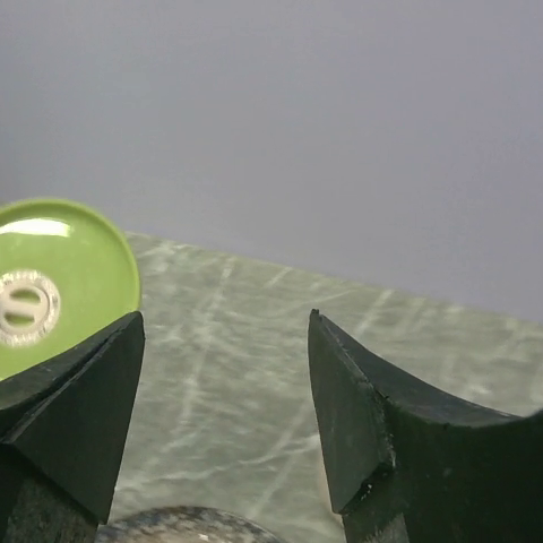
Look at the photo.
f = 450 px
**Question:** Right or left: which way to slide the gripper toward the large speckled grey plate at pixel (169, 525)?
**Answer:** left

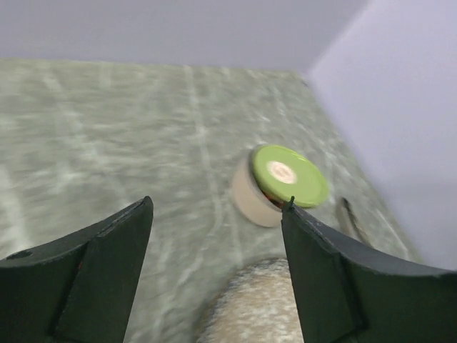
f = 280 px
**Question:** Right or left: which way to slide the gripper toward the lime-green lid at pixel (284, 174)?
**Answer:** right

